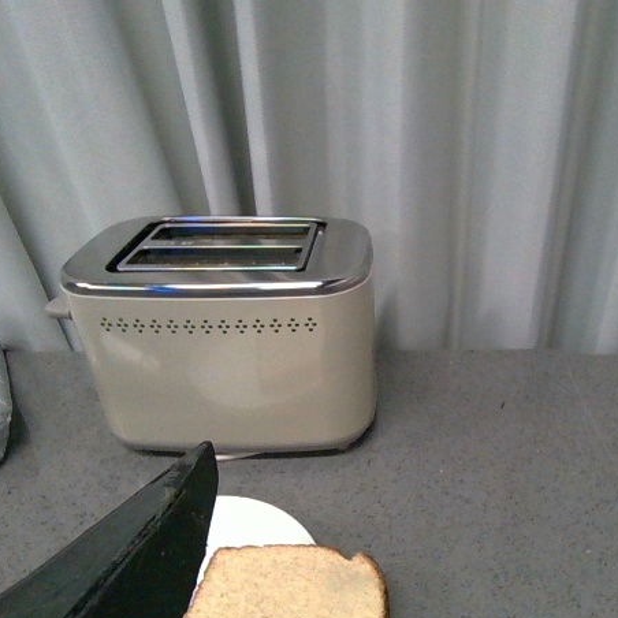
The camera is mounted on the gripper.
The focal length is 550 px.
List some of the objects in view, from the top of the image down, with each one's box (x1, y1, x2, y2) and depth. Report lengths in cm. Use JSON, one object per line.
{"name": "beige toaster", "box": [48, 216, 376, 455], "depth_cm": 42.8}
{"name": "white plate", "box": [197, 496, 314, 581], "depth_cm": 43.3}

